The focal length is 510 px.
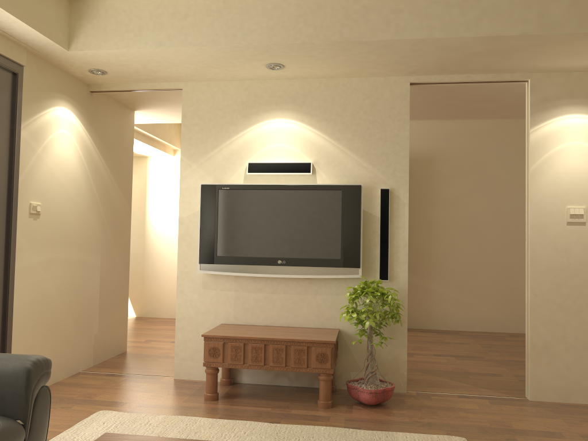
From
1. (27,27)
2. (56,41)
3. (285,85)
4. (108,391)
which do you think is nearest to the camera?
(27,27)

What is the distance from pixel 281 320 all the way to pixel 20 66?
2790mm

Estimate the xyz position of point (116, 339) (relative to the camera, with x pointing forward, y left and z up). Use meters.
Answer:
(5.25, 1.82, -1.23)

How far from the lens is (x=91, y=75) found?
4.38m

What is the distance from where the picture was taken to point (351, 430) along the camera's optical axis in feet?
10.7

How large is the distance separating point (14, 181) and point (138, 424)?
6.35ft

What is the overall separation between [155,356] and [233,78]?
2.90 metres

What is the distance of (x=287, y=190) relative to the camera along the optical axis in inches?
166

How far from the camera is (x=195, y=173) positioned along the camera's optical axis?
14.6 ft

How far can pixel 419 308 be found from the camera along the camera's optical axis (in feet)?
23.9

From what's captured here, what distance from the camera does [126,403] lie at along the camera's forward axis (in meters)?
3.71

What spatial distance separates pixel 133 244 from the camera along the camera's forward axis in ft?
26.1

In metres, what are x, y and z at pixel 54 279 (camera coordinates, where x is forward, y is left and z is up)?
(4.19, 1.97, -0.49)

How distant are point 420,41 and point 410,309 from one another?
15.2 feet

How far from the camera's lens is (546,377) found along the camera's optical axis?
3977 mm

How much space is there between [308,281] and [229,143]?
137 cm

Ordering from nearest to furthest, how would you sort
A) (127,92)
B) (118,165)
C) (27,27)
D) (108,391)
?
1. (27,27)
2. (108,391)
3. (127,92)
4. (118,165)

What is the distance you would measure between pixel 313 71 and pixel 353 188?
101 centimetres

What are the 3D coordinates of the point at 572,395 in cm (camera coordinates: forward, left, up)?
(394, -216, -136)

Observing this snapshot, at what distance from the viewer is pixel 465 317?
7187 mm

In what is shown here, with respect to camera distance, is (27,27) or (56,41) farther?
(56,41)

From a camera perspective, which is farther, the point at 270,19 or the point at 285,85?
the point at 285,85

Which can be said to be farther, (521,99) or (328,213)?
(521,99)
